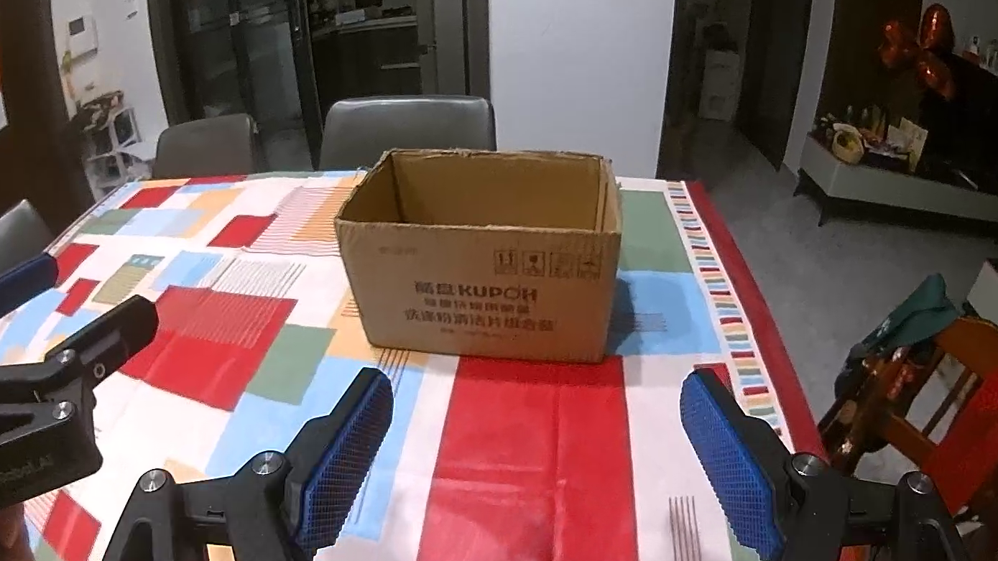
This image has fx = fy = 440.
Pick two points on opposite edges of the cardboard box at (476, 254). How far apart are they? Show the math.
True size ≈ 20.2 cm
Edge pixels: (473, 354), (480, 151)
Apparent size = sqrt((480 - 473)^2 + (354 - 151)^2) = 203 px
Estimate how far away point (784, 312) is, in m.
1.489
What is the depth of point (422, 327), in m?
0.393
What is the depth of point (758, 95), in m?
2.885
